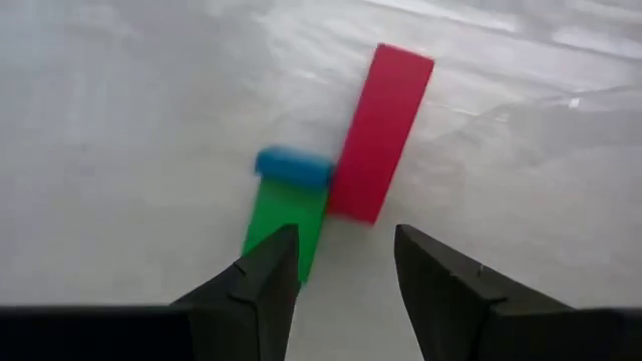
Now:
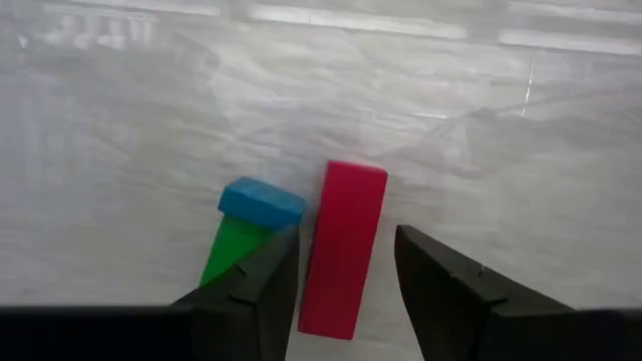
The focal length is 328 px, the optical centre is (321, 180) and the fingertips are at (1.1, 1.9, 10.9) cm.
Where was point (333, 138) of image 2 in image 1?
[385, 26]
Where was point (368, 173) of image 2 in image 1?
[415, 60]
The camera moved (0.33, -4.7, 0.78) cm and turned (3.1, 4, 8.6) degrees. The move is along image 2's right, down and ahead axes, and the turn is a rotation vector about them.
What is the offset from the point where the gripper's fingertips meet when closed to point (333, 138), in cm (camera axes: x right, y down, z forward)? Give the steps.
Match in image 1: (385, 26)
Lens distortion: small
Corrected for the turn = (385, 26) rotated by (-3.1, -4, -8.6) degrees = (339, 42)
Parallax in y = 42 - 138 = -96 px
Pixels from centre = 42 - 180 = -138 px
Depth = (focal length * move down - pixels from centre * move ahead) / parallax = (328 * (-4.7) - (-138) * 0.78) / (-96) = (-1541.6 - (-107.64)) / (-96) = -1433.96 / (-96) = 14.9 cm
Right of the camera = (x - centre x) * depth / focal length = (333 - 321) * 14.9 / 328 = 0.5 cm
Down from the camera = (y - centre y) * depth / focal length = (138 - 180) * 14.9 / 328 = -1.9 cm
Offset = (right, down, depth) - fingertips = (0.5, -1.9, 14.9) - (1.1, 1.9, 10.9) = (-0.6, -3.8, 4.0) cm
Between the fingers? no
